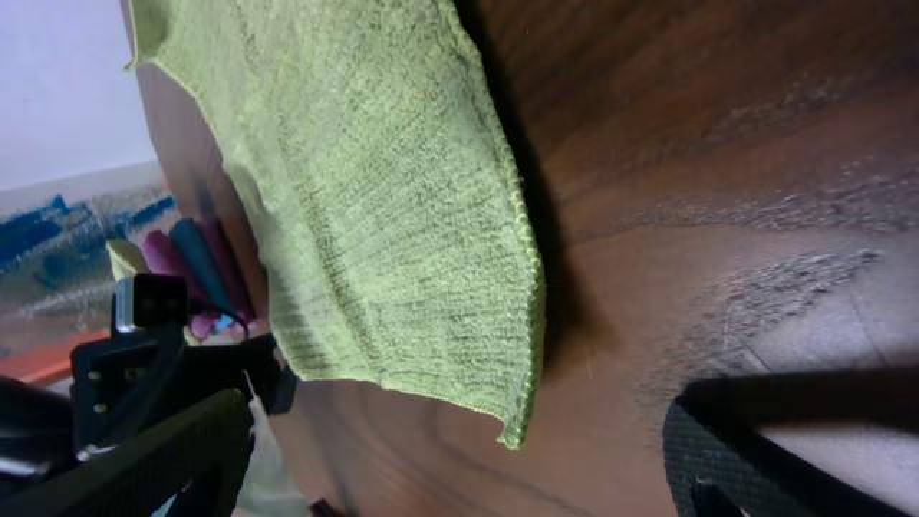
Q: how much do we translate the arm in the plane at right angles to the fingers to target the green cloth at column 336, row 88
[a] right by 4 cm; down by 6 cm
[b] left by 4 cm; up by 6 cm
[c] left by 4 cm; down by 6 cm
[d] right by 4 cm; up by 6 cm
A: b
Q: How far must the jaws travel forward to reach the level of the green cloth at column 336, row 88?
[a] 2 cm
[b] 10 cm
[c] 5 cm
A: b
